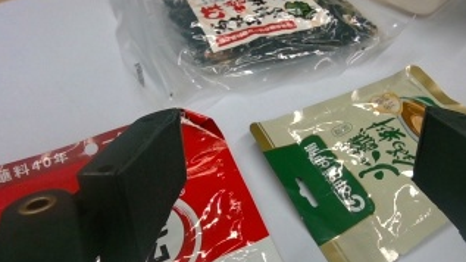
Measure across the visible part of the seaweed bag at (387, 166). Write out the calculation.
Actual size ≈ 12.8 cm
Opposite edges: (345, 94), (428, 236)
Apparent size = √((428 - 345)² + (236 - 94)²) = 164 px
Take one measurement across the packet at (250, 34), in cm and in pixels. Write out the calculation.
Actual size ≈ 31.1 cm
Opposite edges: (121, 47), (401, 20)
Apparent size = √((401 - 121)² + (47 - 20)²) = 281 px
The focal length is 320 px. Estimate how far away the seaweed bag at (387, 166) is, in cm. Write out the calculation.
Distance from the camera = focal length × actual size / apparent size = 320 × 12.8 / 164 = 25.0 cm
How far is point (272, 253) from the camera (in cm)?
18.7
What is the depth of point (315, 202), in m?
0.21
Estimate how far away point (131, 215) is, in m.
0.07
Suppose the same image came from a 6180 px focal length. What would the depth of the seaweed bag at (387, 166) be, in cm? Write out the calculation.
Distance from the camera = focal length × actual size / apparent size = 6180 × 12.8 / 164 = 482.3 cm
